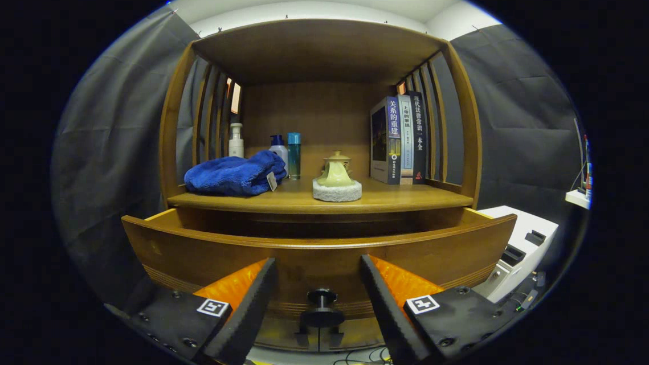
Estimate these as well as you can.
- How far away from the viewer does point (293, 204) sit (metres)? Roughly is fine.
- The distance between the lens and point (293, 204) is 0.27 metres.
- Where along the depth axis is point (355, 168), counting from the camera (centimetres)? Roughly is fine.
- From the viewpoint of this photo, point (355, 168) is 64 centimetres away.
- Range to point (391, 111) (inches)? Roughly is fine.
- Seen from the camera, point (391, 111) lies at a depth of 17 inches.
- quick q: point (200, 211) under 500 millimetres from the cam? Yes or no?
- yes
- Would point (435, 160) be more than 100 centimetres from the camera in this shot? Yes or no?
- no
